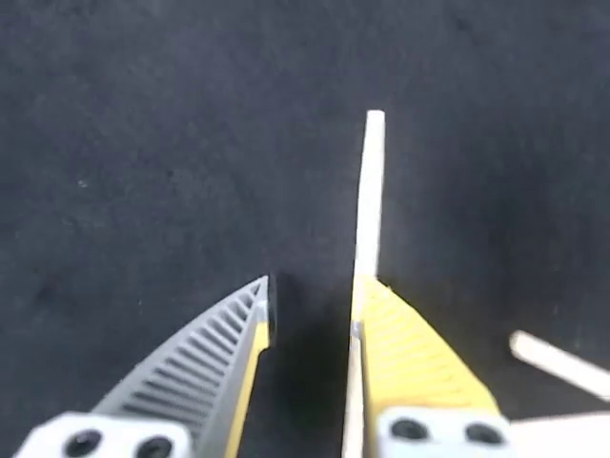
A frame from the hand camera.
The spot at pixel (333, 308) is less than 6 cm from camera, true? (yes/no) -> No.
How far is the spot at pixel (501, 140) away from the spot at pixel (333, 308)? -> I'd say 6.8 cm.
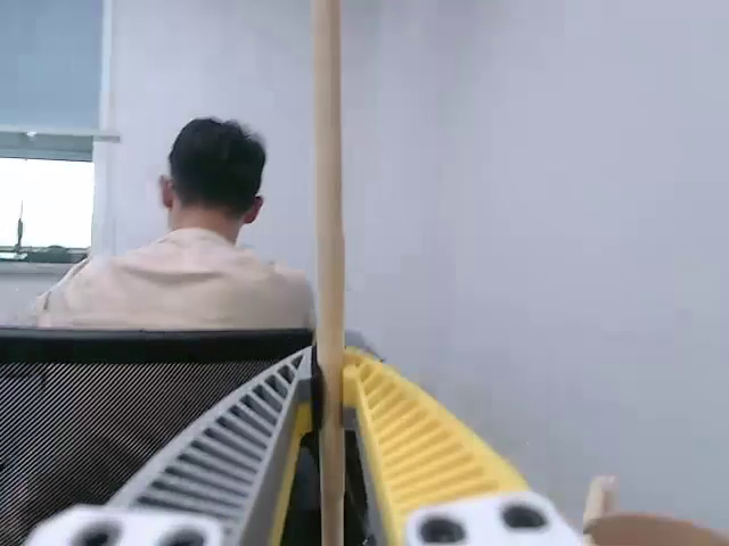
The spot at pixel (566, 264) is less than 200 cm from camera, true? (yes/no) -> Yes.
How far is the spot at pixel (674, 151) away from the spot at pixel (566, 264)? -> I'd say 33.1 cm.
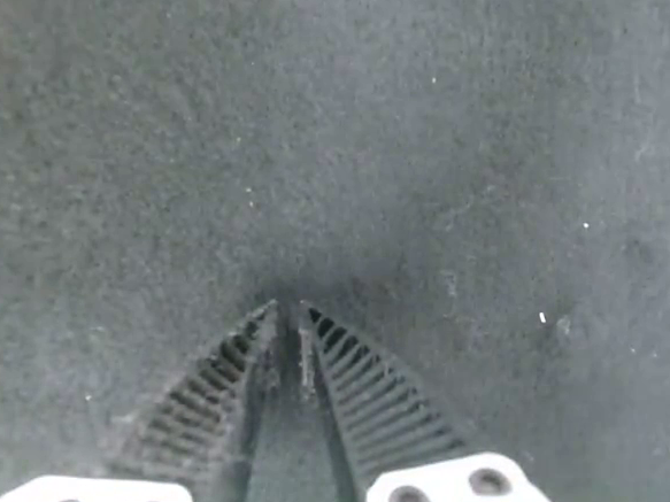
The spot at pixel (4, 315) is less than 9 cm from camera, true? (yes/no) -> No.
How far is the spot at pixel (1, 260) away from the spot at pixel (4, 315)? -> I'd say 1.3 cm.
